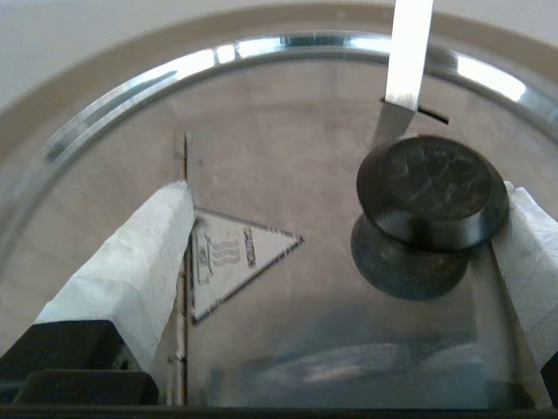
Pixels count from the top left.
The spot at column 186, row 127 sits 0.176 m from the camera.
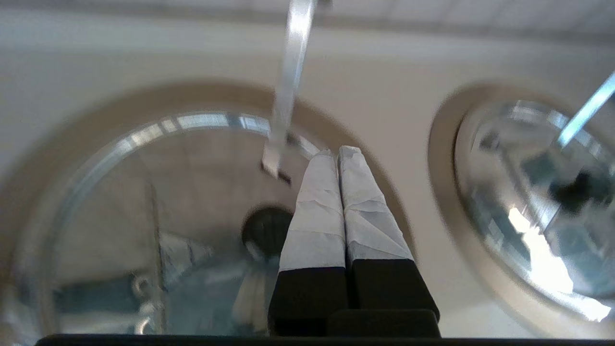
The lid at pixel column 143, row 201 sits 0.245 m from the camera.
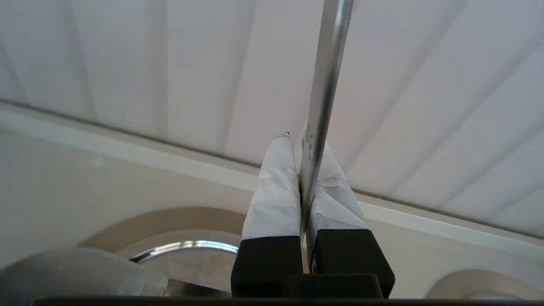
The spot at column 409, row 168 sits 0.342 m from the camera.
